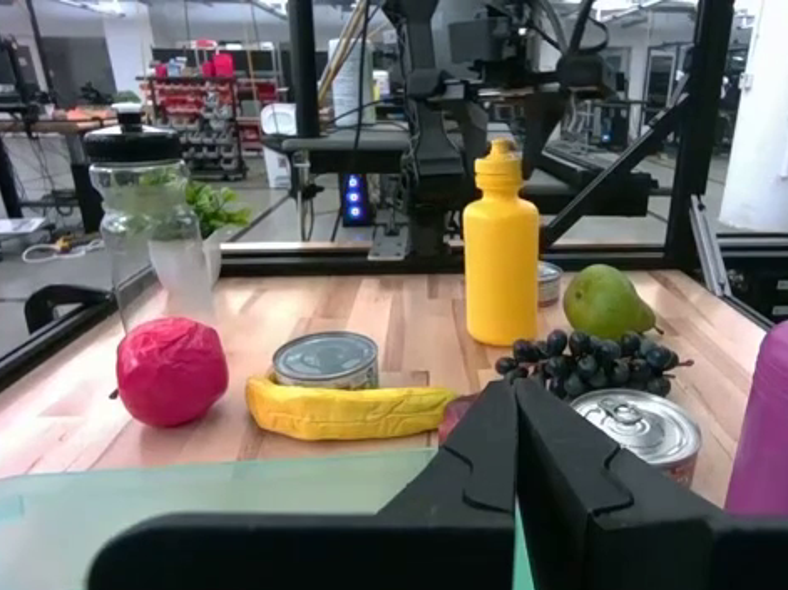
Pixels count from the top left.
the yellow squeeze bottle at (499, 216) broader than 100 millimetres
No.
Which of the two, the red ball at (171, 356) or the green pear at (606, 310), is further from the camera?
The green pear.
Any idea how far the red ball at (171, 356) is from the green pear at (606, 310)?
37.5 centimetres.
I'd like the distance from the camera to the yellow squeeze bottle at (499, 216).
49.4 centimetres.
